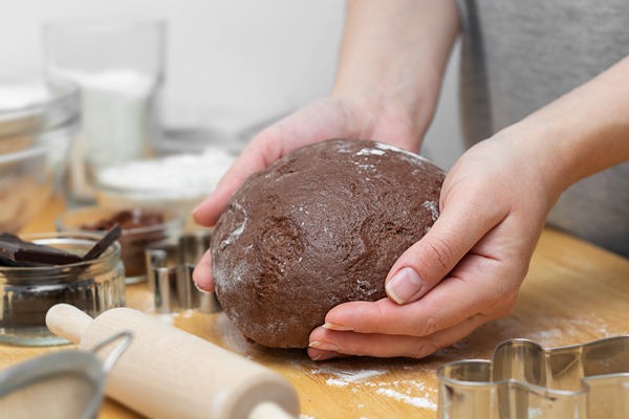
Q: Tell me the distance from the viewpoint to the clear glass container seen at (128, 234). Report lengths in inches.
A: 35.0
Q: Determine whether the dark chocolate piece seen at (103, 243) or the glass bowl seen at (164, 181) is closer to the camera.
A: dark chocolate piece
Q: Which is farther from the spot the photo was taken from, pixel (477, 225) or the metal cookie cutter seen at (178, 274)?
A: metal cookie cutter seen at (178, 274)
